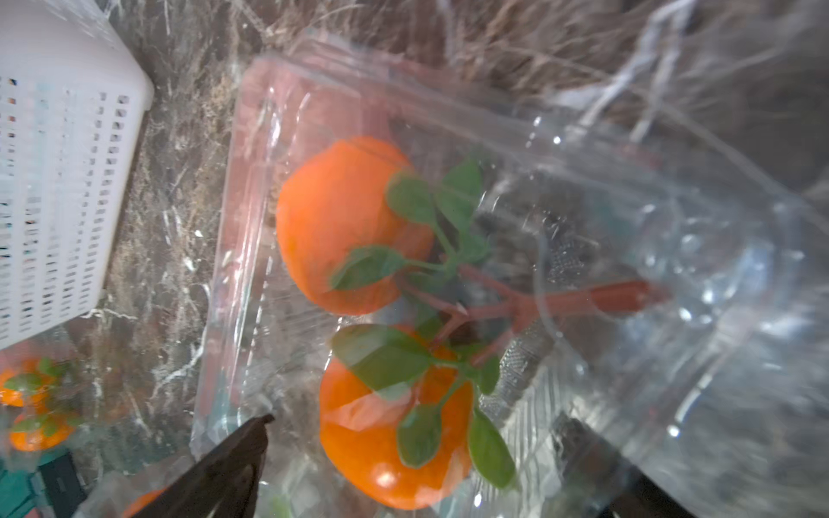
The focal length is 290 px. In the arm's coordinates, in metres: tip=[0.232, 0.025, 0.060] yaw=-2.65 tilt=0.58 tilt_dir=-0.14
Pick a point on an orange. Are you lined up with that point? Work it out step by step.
Orange: at (421, 484)
Where the gripper would land: (464, 363)
Gap right in the picture ≈ 0.003 m
Gap up in the picture ≈ -0.018 m
Picture right, in the arm's axes = (cos(yaw), sin(yaw)) = (cos(-2.65), sin(-2.65)) = (-0.882, -0.472)
Picture up, in the arm's axes = (-sin(yaw), cos(yaw)) = (0.472, -0.882)
Move = gap right × picture right + gap up × picture up = 0.003 × (-0.882, -0.472) + (-0.018) × (0.472, -0.882) = (-0.011, 0.014) m
Target = tip + move = (0.232, 0.025) + (-0.011, 0.014) = (0.221, 0.039) m
Length of the move = √((-0.011)² + 0.014²) = 0.018 m
Lined up (within 0.02 m)? 0.018 < 0.02, so yes
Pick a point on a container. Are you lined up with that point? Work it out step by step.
Container: at (583, 241)
Where the gripper would land: (464, 363)
Gap right in the picture ≈ 0.045 m
Gap up in the picture ≈ 0.057 m
Picture right, in the arm's axes = (cos(yaw), sin(yaw)) = (cos(-2.65), sin(-2.65)) = (-0.882, -0.472)
Picture up, in the arm's axes = (-sin(yaw), cos(yaw)) = (0.472, -0.882)
Move = gap right × picture right + gap up × picture up = 0.045 × (-0.882, -0.472) + 0.057 × (0.472, -0.882) = (-0.013, -0.072) m
Target = tip + move = (0.232, 0.025) + (-0.013, -0.072) = (0.219, -0.047) m
Length of the move = √((-0.013)² + (-0.072)²) = 0.073 m
Lined up (within 0.02 m)? 0.073 ≥ 0.02, so no
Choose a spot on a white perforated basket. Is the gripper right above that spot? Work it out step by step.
White perforated basket: at (76, 89)
Where the gripper would land: (464, 363)
Gap right in the picture ≈ -0.250 m
Gap up in the picture ≈ 0.144 m
Picture right, in the arm's axes = (cos(yaw), sin(yaw)) = (cos(-2.65), sin(-2.65)) = (-0.882, -0.472)
Picture up, in the arm's axes = (-sin(yaw), cos(yaw)) = (0.472, -0.882)
Move = gap right × picture right + gap up × picture up = -0.250 × (-0.882, -0.472) + 0.144 × (0.472, -0.882) = (0.288, -0.009) m
Target = tip + move = (0.232, 0.025) + (0.288, -0.009) = (0.520, 0.016) m
Length of the move = √(0.288² + (-0.009)²) = 0.288 m
Lined up (within 0.02 m)? 0.288 ≥ 0.02, so no
